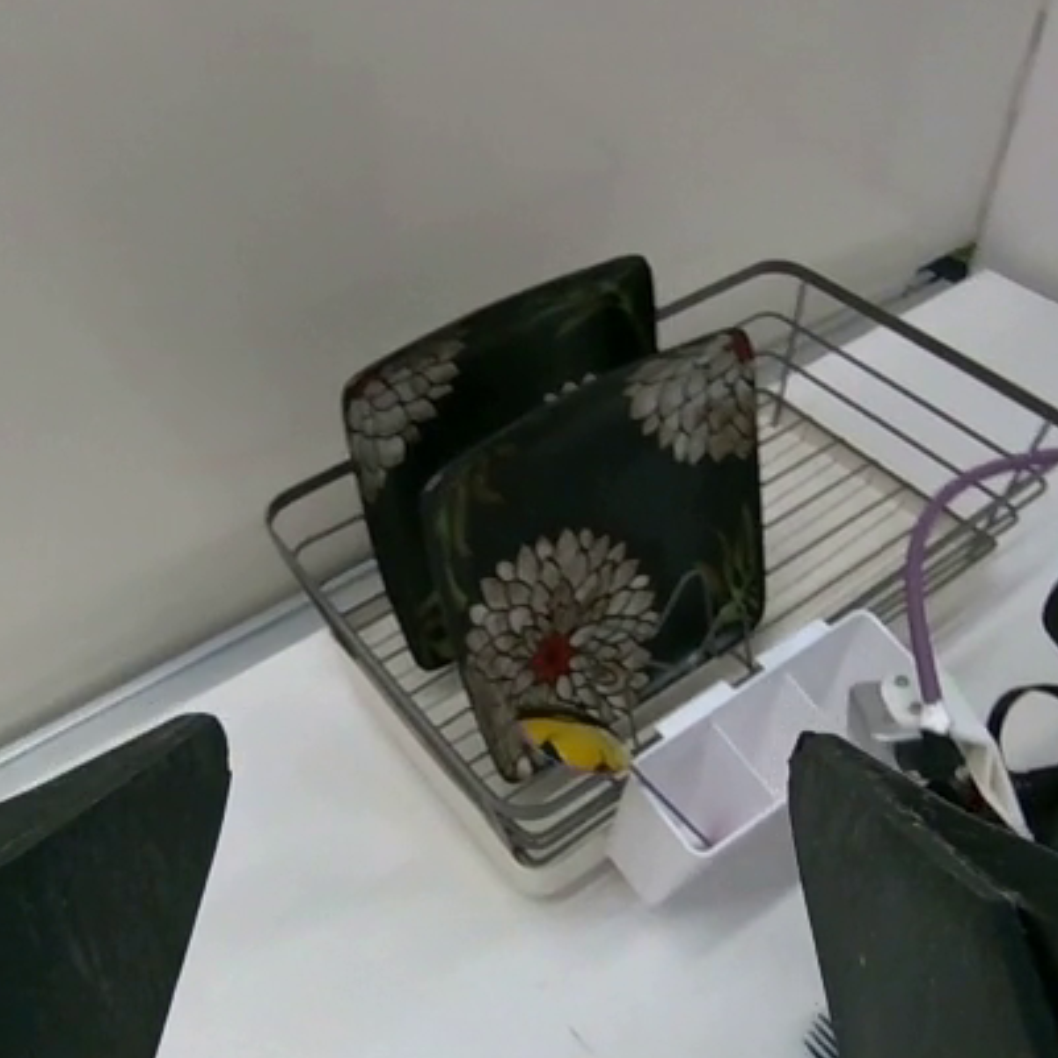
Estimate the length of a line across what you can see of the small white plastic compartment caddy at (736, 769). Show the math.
Real size ≈ 16.1 cm
Edges: (649, 903), (833, 623)
Size in pixels = √((833 - 649)² + (903 - 623)²) = 335 px
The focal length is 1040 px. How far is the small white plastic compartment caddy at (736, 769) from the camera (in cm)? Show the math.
Depth = focal length × real size / size in pixels = 1040 × 16.1 / 335 = 50.0 cm
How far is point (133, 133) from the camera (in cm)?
46.9
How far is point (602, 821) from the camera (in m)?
0.526
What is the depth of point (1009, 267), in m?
0.949
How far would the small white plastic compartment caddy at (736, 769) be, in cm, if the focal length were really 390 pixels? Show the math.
Depth = focal length × real size / size in pixels = 390 × 16.1 / 335 = 18.7 cm
